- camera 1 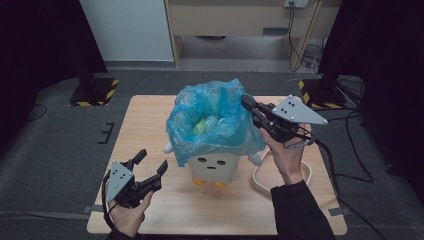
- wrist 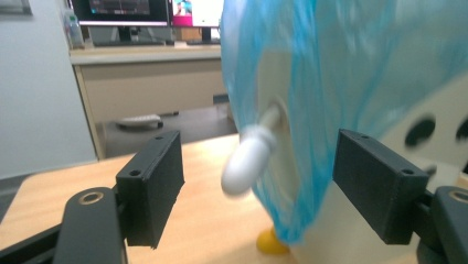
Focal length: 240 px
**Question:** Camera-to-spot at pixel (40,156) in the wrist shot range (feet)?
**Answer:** Roughly 4.4 ft from the viewpoint.

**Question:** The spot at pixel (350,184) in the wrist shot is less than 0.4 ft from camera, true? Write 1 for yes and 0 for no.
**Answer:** 1

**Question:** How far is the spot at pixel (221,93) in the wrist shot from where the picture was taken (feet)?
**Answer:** I'd estimate 5.6 ft.

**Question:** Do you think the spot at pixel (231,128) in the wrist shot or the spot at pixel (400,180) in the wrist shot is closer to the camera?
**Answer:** That's the spot at pixel (400,180) in the wrist shot.

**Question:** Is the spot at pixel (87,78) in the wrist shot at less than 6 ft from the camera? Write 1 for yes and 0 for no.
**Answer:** 1

